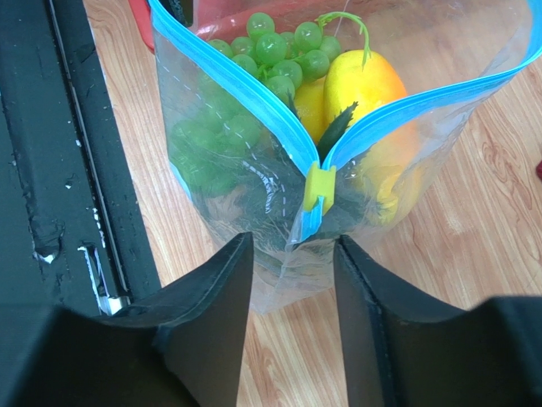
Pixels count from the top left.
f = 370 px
<question>What distance separates the yellow slider @ (319,186) from the camera? Report lengths in cm.</question>
<answer>11.8 centimetres</answer>
<question>Of the spot at (287,139) and the spot at (457,257), which sits deeper in the scene?</question>
<answer>the spot at (457,257)</answer>
<question>Which sits closer to the camera, the spot at (252,354) or the spot at (367,324), in this frame?</question>
<answer>the spot at (367,324)</answer>
<question>What is the distance between the camera and the spot at (90,288)? Report lengths in cm.</question>
<answer>35.3 centimetres</answer>
<question>Camera distance of the spot at (70,169)? Report lengths in cm.</question>
<answer>37.2 centimetres</answer>
<question>distance from camera to the spot at (416,34)? Report lengths in cm.</question>
<answer>39.1 centimetres</answer>
<question>Give the 3D distance separating the yellow slider @ (319,186) and the spot at (287,139). Report lengths in cm.</question>
<answer>1.9 centimetres</answer>
